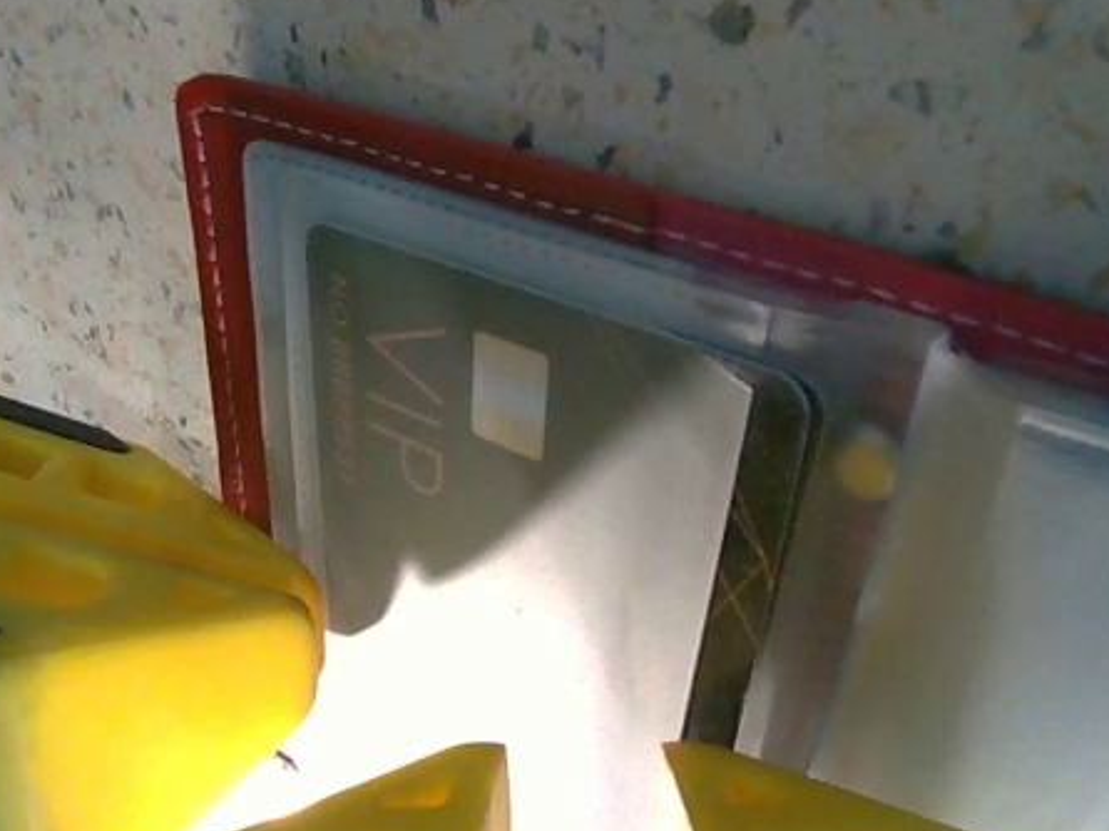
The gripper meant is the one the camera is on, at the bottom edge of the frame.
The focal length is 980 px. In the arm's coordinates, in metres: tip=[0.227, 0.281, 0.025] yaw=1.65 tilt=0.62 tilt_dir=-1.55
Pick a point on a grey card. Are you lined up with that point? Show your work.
Grey card: pixel (515, 471)
Where the gripper would land if lowered straight down: (645, 724)
Error right in the picture ≈ -0.015 m
Error up in the picture ≈ 0.026 m
Picture right, in the arm's axes = (cos(yaw), sin(yaw)) = (cos(1.65), sin(1.65)) = (-0.079, 0.997)
Picture up, in the arm's axes = (-sin(yaw), cos(yaw)) = (-0.997, -0.079)
Move = error right × picture right + error up × picture up = -0.015 × (-0.079, 0.997) + 0.026 × (-0.997, -0.079) = (-0.025, -0.017) m
Target = tip + move = (0.227, 0.281) + (-0.025, -0.017) = (0.202, 0.264) m
Distance to move = √((-0.025)² + (-0.017)²) = 0.030 m
Lined up (within 0.02 m)? 0.030 ≥ 0.02, so no
